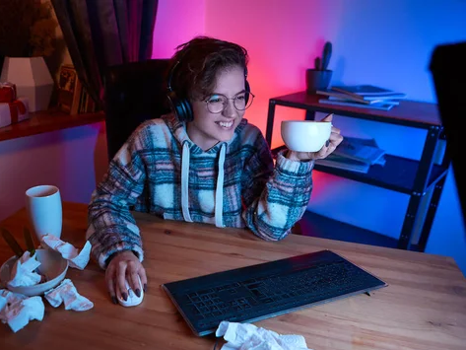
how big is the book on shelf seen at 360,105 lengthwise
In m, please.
About 0.275 m.
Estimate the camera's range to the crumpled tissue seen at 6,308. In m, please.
The depth is 0.996 m.
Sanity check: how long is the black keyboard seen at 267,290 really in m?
Around 0.413 m, longest side.
